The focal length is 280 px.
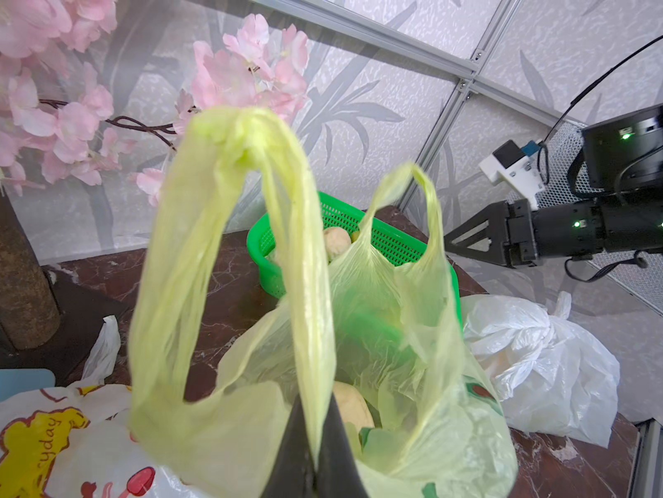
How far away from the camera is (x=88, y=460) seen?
7.98 inches

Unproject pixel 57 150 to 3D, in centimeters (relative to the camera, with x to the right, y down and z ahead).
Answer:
(-20.6, -6.9, 19.6)

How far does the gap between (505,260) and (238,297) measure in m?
0.391

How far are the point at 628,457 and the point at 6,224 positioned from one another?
94.7 centimetres

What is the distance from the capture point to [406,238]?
0.611 m

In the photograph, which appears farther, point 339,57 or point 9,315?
point 339,57

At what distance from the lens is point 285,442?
0.070 m

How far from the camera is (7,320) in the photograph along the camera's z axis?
278 millimetres

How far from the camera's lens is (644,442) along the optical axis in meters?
0.581

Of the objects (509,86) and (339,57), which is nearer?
(339,57)

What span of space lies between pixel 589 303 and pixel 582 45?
517 mm

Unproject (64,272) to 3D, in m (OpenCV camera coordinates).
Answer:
(-0.402, 0.033, 0.397)

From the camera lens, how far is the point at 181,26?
0.351m

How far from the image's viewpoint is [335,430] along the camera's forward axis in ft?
0.244

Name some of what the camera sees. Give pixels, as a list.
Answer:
- pale fruit (352, 407)

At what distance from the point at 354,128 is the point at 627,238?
0.503 meters

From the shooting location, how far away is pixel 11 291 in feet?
0.858

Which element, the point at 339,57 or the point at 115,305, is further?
the point at 339,57
